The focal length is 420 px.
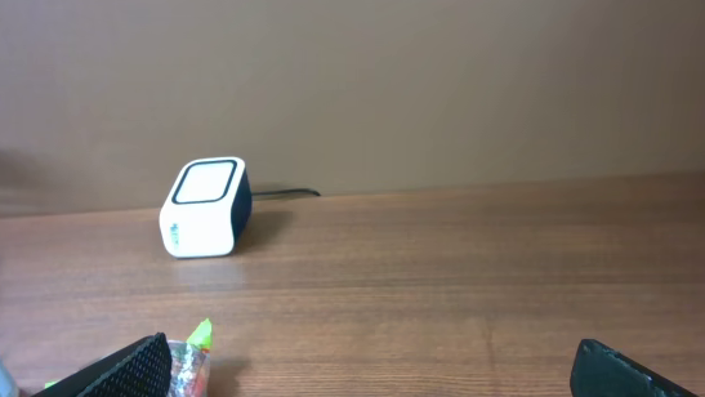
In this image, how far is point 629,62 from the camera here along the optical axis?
51.7cm

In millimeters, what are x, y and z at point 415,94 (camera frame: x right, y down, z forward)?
(86, -140, 565)

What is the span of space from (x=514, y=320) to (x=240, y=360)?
0.238 meters

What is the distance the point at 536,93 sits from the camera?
0.547 m

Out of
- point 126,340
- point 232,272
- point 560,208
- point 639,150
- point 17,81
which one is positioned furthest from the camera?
point 17,81

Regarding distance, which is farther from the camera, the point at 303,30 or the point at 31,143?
the point at 31,143

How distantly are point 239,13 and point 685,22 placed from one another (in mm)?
553

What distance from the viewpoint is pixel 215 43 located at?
56.3cm

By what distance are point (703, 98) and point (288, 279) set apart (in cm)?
57.8

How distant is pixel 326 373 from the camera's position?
1.082 ft

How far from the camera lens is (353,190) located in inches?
25.23

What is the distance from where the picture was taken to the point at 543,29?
0.511m

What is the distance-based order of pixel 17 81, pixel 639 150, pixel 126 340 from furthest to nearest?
pixel 17 81, pixel 639 150, pixel 126 340

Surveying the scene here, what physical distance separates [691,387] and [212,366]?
0.361 metres

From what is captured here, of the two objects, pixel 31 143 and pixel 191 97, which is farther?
pixel 31 143

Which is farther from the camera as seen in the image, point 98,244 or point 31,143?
point 31,143

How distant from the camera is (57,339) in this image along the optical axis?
40.8 centimetres

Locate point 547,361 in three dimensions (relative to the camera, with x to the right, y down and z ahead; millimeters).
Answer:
(150, 126, 312)

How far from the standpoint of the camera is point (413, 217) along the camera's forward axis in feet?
1.806

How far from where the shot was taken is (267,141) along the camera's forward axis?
24.36 inches

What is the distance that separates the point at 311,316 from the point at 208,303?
0.377 feet

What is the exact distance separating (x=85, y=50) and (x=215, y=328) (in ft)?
1.456

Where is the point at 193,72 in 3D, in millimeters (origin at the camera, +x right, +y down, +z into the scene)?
(-217, -172, 585)
